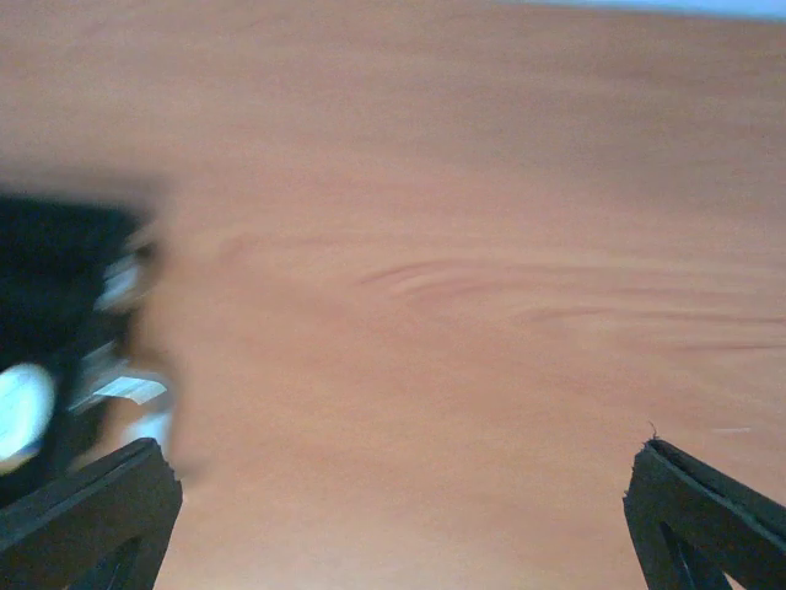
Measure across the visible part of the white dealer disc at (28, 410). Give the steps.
Actual span ≈ 4.7 cm
Edge pixels: (28, 364), (28, 446)
Span in the image = 446 - 364 = 82 px
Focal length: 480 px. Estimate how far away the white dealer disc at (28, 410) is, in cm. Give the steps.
Depth = focal length × actual span / span in the image = 480 × 4.7 / 82 = 27.5 cm
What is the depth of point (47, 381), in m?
0.28
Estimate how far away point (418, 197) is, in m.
0.28
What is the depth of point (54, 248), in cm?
30.3
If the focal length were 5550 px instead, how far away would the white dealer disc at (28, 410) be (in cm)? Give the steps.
Depth = focal length × actual span / span in the image = 5550 × 4.7 / 82 = 318.1 cm
